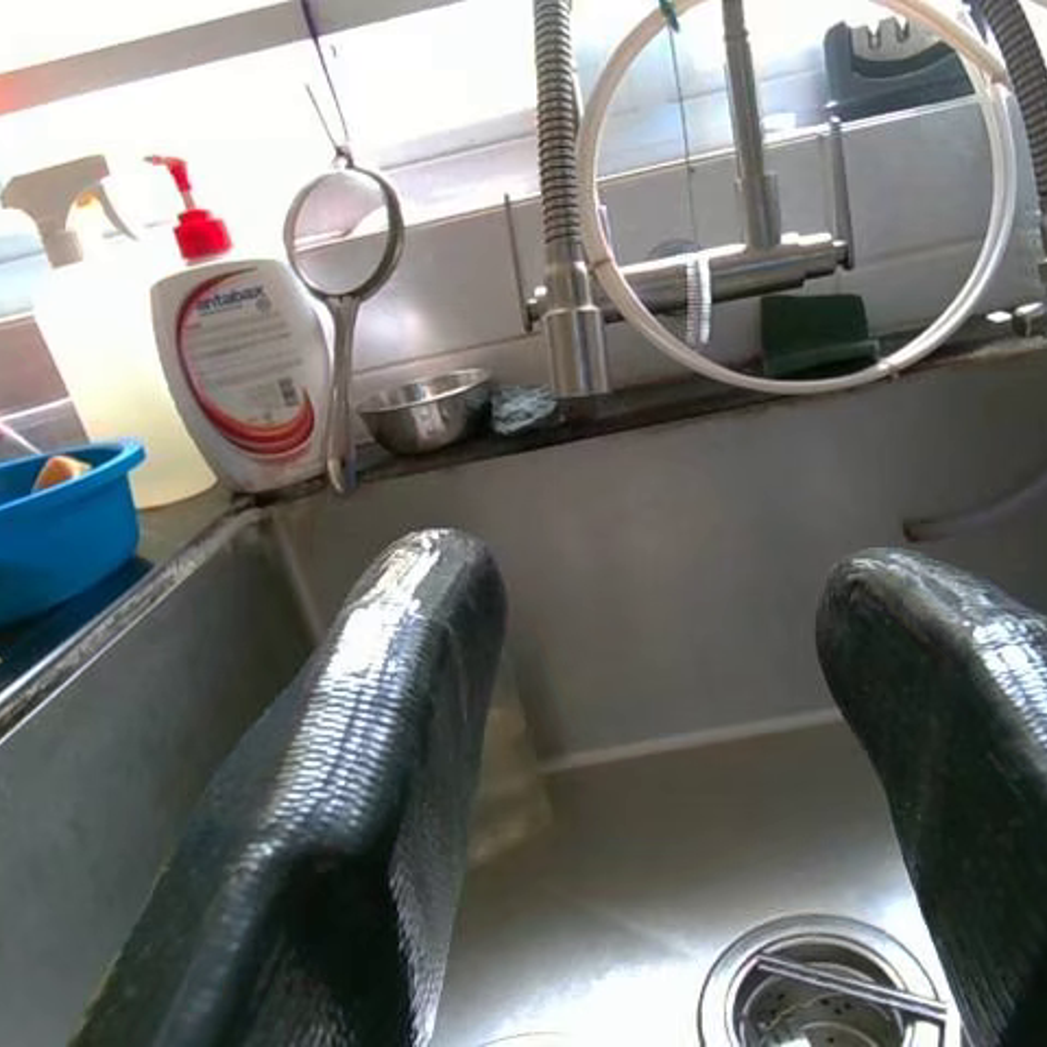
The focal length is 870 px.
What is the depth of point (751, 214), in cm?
48.1
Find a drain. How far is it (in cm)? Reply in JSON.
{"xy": [825, 980], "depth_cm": 40.5}
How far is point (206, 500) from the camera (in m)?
0.528
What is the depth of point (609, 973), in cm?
43.5
